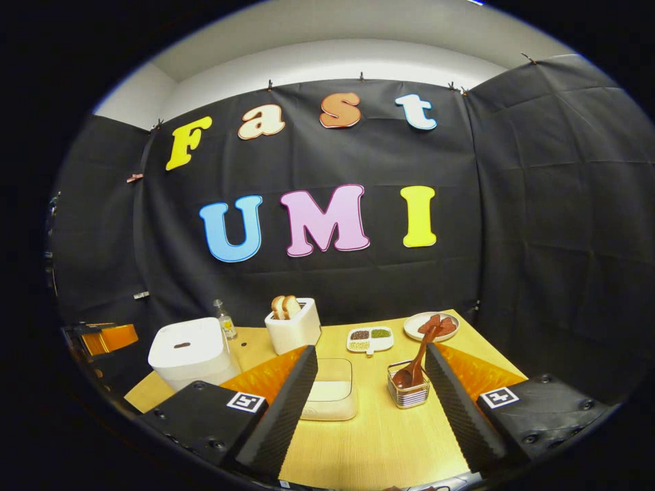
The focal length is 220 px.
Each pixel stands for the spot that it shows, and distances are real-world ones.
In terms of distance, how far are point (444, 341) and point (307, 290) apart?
0.61 meters

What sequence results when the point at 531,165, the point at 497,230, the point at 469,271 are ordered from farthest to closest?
the point at 469,271, the point at 497,230, the point at 531,165

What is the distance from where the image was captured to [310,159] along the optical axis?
35.78 inches

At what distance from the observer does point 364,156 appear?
915 millimetres

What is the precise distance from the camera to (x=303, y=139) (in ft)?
2.93

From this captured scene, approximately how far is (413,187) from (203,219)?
3.257 feet

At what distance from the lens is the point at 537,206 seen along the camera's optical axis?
1.899 ft

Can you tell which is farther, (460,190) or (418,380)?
(460,190)

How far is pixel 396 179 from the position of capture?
0.92 m

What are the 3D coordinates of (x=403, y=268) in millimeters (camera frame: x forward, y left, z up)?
(933, -339, -117)

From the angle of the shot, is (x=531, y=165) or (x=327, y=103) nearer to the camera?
(x=531, y=165)

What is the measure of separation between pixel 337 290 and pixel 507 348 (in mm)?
938

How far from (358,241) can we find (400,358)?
56.4 cm

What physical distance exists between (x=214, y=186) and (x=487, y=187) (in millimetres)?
1355

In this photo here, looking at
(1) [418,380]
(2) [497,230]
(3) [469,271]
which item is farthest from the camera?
(3) [469,271]

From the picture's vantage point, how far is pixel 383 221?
3.037ft

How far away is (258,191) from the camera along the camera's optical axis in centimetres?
91.7

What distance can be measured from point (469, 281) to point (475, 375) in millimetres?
1093

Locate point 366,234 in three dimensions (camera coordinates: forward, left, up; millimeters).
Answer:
(930, -168, 55)

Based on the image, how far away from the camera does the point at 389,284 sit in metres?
0.94

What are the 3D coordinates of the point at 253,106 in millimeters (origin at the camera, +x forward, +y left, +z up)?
(873, 431, 809)

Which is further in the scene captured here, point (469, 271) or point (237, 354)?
point (469, 271)

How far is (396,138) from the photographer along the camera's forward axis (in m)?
0.91
